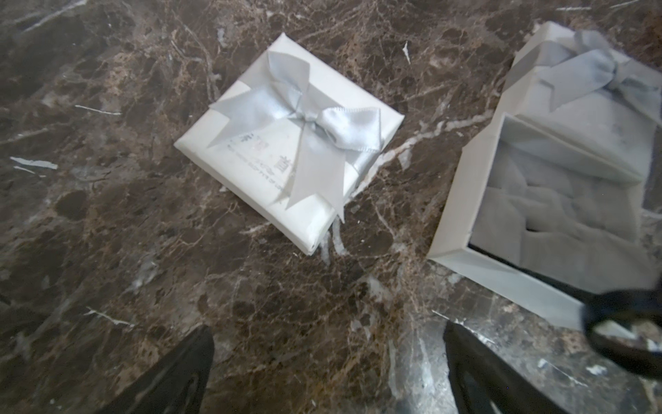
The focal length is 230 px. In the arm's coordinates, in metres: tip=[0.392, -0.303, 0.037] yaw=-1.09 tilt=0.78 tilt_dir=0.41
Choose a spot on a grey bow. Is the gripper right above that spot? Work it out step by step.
Grey bow: at (339, 130)
Where the gripper would land: (325, 326)
Gap right in the image ~ 0.004 m
Gap up in the image ~ 0.078 m
Image right, in the arm's axes = (cos(yaw), sin(yaw)) = (cos(-1.09), sin(-1.09)) = (0.462, -0.887)
Image up, in the arm's axes = (-sin(yaw), cos(yaw)) = (0.887, 0.462)
Move = gap right * image right + gap up * image up = 0.004 * (0.462, -0.887) + 0.078 * (0.887, 0.462) = (0.071, 0.032) m
New position = tip + move = (0.392, -0.303) + (0.071, 0.032) = (0.463, -0.271) m
Distance to move = sqrt(0.071**2 + 0.032**2) = 0.078 m
Lined up (within 0.02 m)? 0.078 >= 0.02, so no
